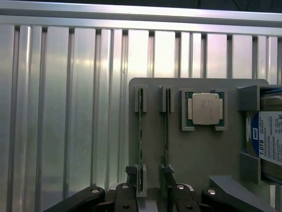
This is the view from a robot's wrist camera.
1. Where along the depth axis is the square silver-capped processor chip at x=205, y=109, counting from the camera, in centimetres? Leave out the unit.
24
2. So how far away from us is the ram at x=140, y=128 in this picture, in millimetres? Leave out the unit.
225
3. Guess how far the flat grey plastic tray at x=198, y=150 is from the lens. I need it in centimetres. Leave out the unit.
25
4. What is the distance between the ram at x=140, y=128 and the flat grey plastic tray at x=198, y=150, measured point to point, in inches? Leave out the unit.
4
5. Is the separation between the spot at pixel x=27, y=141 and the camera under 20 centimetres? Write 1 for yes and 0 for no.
0
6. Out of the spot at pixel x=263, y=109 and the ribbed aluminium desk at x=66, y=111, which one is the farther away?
ribbed aluminium desk at x=66, y=111
